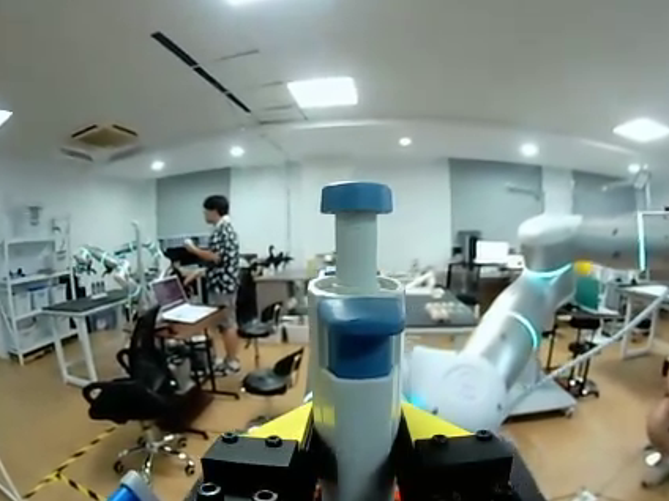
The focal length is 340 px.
(1) Which is more close to camera, point (144, 298) or point (158, 186)?
Solution: point (144, 298)
(2) Give me the direct distance from point (158, 186) to point (262, 82). Measure in centimeters.
Solution: 411 cm
(3) How far is point (608, 396) away from point (144, 298)? Measure in centimeters.
Solution: 398 cm
(4) Between point (262, 82) and point (548, 459), which is further from where the shot was taken?
Solution: point (262, 82)
(5) Estimate depth: point (513, 200). Measure in centimeters.
Solution: 502 cm
(6) Is point (141, 100) in front of point (608, 396), as seen from the camera? True or false?
Solution: false
